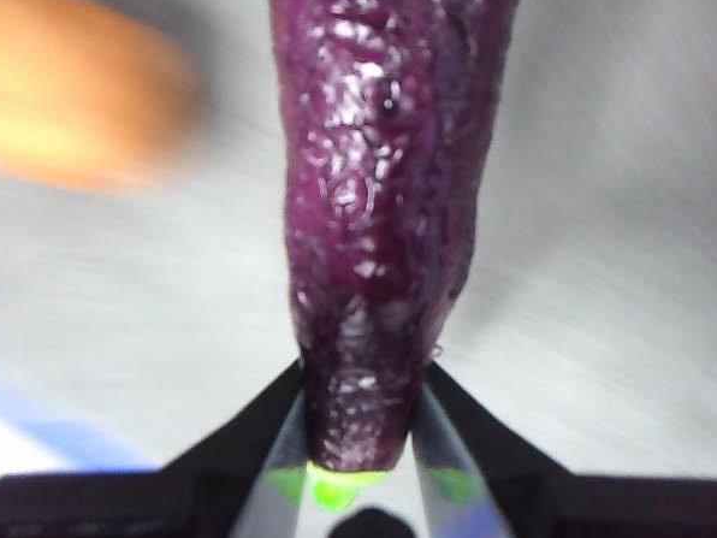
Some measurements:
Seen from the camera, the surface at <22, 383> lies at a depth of 25.2 centimeters.
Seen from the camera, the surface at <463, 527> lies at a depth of 8.7 centimeters.
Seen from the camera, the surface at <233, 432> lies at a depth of 9.1 centimeters.
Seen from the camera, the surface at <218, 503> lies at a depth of 6.4 centimeters.
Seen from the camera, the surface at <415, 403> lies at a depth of 11.3 centimeters.
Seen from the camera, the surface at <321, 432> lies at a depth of 11.2 centimeters.
